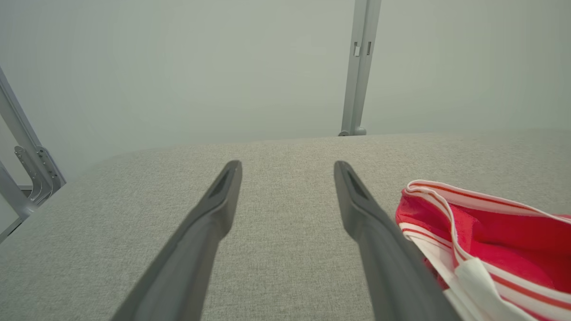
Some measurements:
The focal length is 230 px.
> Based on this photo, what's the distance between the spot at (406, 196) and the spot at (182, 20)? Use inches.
24.7
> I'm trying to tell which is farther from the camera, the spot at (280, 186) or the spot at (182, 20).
spot at (182, 20)
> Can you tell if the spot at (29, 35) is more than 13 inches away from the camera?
Yes.
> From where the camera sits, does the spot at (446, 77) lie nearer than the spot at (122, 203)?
No.
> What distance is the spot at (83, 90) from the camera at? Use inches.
24.3
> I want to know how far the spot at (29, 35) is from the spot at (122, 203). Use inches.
24.8
